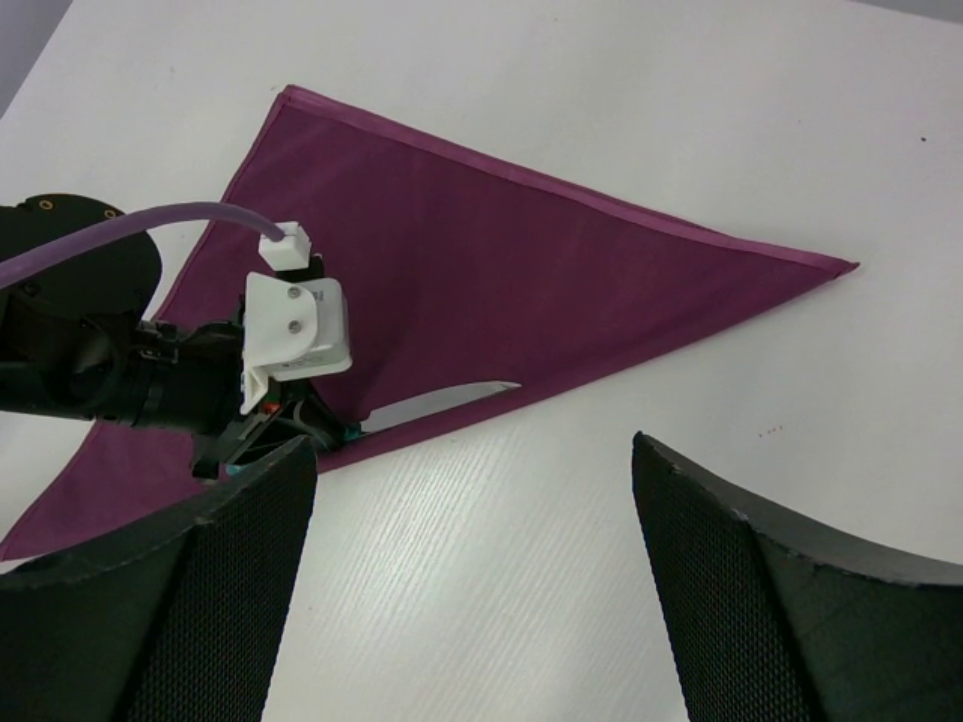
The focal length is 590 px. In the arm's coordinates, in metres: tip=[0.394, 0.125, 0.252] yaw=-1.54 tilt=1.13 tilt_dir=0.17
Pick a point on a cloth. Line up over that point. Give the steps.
Cloth: at (483, 269)
Spot straight below the gripper: (584, 481)
Error right in the image ≈ -0.064 m
Error up in the image ≈ 0.150 m
Image right, in the arm's axes = (cos(yaw), sin(yaw)) = (cos(-1.54), sin(-1.54)) = (0.031, -1.000)
Image up, in the arm's axes = (-sin(yaw), cos(yaw)) = (1.000, 0.031)
Move = error right * image right + error up * image up = -0.064 * (0.031, -1.000) + 0.150 * (1.000, 0.031) = (0.148, 0.069) m
New position = tip + move = (0.394, 0.125) + (0.148, 0.069) = (0.542, 0.194) m
Distance to move = sqrt(0.148^2 + 0.069^2) = 0.163 m
Already lined up (within 0.02 m)? 0.163 >= 0.02, so no
